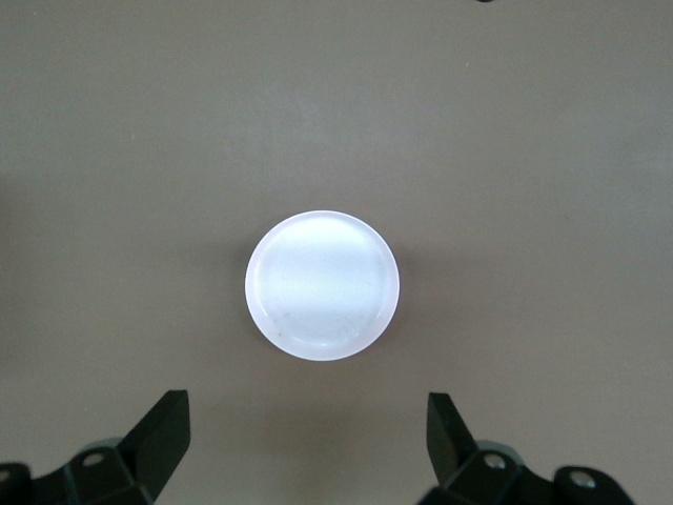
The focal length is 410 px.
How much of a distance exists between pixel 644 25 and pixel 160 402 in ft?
2.052

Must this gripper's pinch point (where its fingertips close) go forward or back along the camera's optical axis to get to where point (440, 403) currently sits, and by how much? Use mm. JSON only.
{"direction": "back", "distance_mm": 28}

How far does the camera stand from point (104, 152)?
0.473m

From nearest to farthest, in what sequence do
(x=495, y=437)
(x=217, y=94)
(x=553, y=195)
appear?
(x=217, y=94) < (x=553, y=195) < (x=495, y=437)

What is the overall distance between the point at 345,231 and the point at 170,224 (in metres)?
0.210

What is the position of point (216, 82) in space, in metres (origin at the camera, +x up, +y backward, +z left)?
(0.198, -0.467, 0.142)

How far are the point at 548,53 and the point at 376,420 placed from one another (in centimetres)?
50.1

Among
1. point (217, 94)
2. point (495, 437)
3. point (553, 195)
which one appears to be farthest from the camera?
point (495, 437)

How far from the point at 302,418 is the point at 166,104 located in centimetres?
42.1

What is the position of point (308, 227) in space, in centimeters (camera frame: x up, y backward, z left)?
(3.2, -49.0, 3.7)

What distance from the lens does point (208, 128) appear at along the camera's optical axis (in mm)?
474

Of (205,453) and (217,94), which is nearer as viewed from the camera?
(217,94)

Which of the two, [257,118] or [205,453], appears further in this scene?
[205,453]

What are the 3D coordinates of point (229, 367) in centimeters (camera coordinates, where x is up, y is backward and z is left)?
(-14.5, -51.8, 14.0)

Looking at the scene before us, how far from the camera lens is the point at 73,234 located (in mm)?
486

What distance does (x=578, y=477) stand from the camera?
0.096 meters

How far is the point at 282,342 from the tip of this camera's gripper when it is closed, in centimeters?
35.0

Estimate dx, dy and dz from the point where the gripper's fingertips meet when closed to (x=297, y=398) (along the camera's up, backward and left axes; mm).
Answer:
(-127, -364, 44)

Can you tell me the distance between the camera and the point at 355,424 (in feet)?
1.755

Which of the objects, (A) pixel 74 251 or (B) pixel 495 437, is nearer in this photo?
(A) pixel 74 251

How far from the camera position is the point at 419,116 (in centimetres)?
48.1

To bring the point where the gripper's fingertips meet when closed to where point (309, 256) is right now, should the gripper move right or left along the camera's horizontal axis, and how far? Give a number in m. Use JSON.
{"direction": "left", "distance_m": 0.025}

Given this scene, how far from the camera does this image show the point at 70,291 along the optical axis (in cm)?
49.6

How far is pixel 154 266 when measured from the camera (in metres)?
0.496

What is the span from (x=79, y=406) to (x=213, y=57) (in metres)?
0.466

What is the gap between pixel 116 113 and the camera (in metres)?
0.468

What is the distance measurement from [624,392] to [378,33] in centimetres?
56.2
